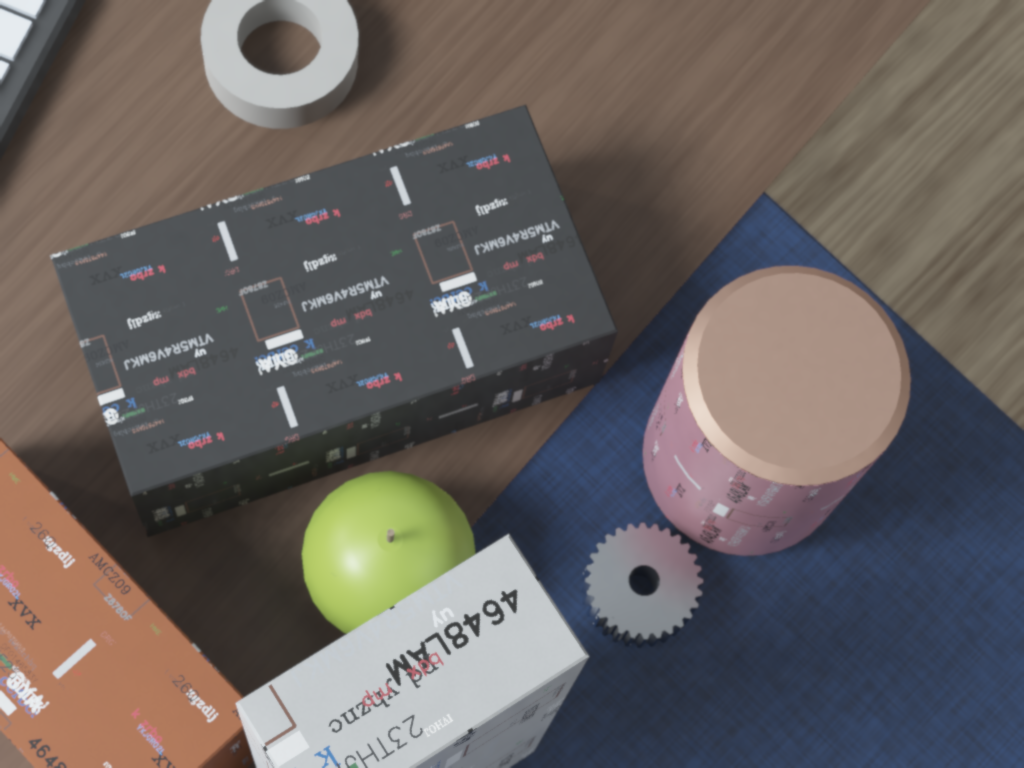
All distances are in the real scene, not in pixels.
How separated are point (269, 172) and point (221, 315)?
0.100 m

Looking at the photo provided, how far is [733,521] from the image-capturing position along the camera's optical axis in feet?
2.462

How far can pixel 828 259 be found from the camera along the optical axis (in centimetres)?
83.3

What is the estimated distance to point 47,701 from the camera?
68.5 cm

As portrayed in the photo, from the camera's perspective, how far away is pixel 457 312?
75.0cm

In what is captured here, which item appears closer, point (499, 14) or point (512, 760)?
point (512, 760)

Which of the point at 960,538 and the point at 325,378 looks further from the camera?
the point at 960,538

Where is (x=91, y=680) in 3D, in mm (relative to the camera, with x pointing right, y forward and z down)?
(-132, 688, 93)

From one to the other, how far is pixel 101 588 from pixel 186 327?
97mm

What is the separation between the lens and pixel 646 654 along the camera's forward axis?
2.570ft

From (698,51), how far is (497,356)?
178 millimetres

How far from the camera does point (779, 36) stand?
2.813 ft

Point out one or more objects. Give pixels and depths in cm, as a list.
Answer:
- can (774, 409): 69.8 cm
- box (336, 318): 74.6 cm

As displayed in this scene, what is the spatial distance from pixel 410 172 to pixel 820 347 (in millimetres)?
159

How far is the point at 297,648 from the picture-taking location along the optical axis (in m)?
0.774

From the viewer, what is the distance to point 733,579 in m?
0.794

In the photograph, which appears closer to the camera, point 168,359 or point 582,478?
point 168,359

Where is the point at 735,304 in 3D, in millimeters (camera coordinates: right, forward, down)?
(72, 707, -26)
